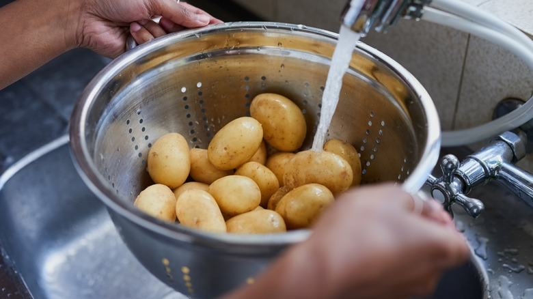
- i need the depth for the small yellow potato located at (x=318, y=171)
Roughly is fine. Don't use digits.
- sixty-nine centimetres
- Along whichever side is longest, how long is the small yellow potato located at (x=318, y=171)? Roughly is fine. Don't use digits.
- six centimetres
